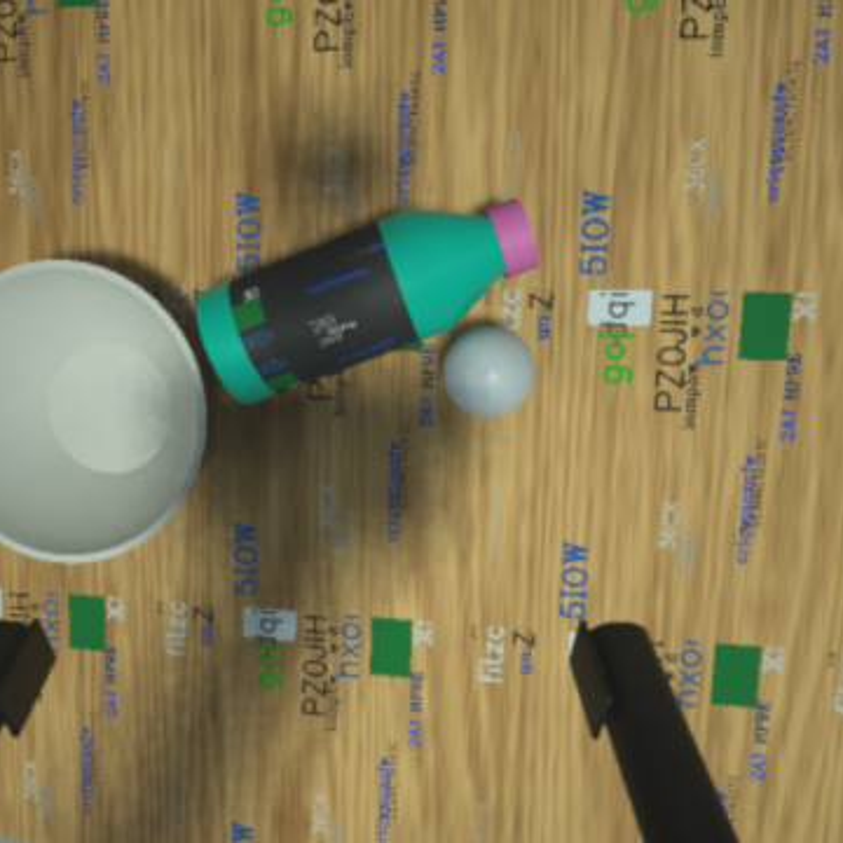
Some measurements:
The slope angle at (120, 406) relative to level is 0°.
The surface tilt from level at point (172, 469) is 51°.
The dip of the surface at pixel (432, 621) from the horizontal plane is 0°.
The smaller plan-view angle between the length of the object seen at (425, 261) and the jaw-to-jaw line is 20°.
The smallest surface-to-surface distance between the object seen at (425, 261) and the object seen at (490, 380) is 0.5 cm.
